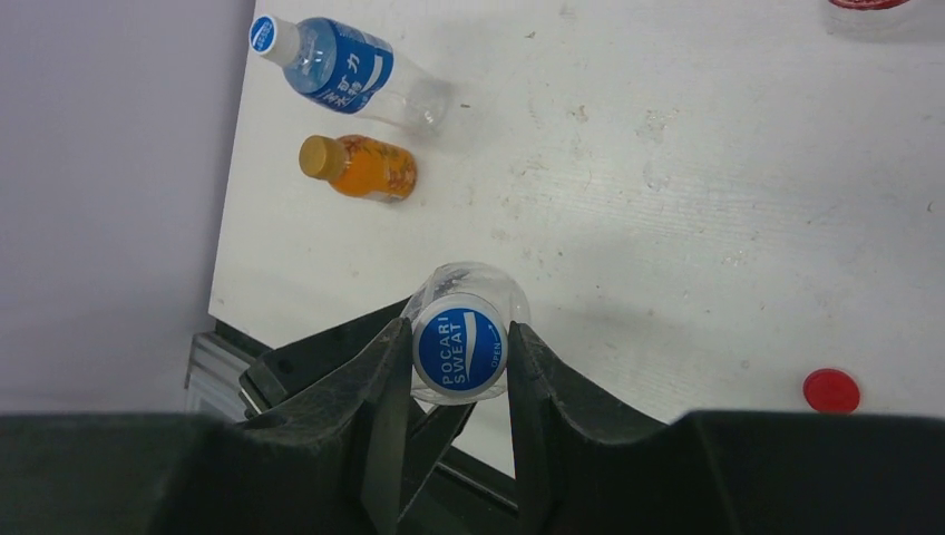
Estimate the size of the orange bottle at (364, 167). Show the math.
Physical span: about 12.4 cm
Endpoints: (299, 154), (416, 178)
Span in pixels = sqrt((416 - 299)^2 + (178 - 154)^2) = 119 px
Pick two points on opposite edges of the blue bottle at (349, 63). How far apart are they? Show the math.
Physical span: about 6.6 cm
Endpoints: (332, 108), (362, 33)
Span in pixels = sqrt((362 - 332)^2 + (108 - 33)^2) = 81 px
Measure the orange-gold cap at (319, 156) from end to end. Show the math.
Physical span: about 4.3 cm
Endpoints: (300, 152), (344, 163)
Span in pixels = sqrt((344 - 300)^2 + (163 - 152)^2) = 45 px
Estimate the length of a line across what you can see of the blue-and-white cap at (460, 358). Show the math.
Physical span: about 3.0 cm
Endpoints: (460, 293), (460, 396)
Span in pixels = 396 - 293 = 103 px
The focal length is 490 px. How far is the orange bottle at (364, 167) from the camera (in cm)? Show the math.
Depth = focal length * physical span / span in pixels = 490 * 12.4 / 119 = 51.1 cm
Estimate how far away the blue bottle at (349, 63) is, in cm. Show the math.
Depth = focal length * physical span / span in pixels = 490 * 6.6 / 81 = 39.9 cm
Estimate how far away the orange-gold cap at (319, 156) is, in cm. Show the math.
Depth = focal length * physical span / span in pixels = 490 * 4.3 / 45 = 46.8 cm
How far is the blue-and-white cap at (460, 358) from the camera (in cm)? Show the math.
Depth = focal length * physical span / span in pixels = 490 * 3.0 / 103 = 14.3 cm
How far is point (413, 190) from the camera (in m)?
0.53
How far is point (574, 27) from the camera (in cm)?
44.1
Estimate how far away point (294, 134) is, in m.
0.64
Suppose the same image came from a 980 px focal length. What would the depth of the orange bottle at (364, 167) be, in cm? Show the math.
Depth = focal length * physical span / span in pixels = 980 * 12.4 / 119 = 102.1 cm
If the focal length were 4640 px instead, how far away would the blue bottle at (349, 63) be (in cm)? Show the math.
Depth = focal length * physical span / span in pixels = 4640 * 6.6 / 81 = 378.1 cm
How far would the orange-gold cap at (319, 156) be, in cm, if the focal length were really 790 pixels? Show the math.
Depth = focal length * physical span / span in pixels = 790 * 4.3 / 45 = 75.5 cm
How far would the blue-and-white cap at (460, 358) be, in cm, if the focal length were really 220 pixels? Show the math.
Depth = focal length * physical span / span in pixels = 220 * 3.0 / 103 = 6.4 cm
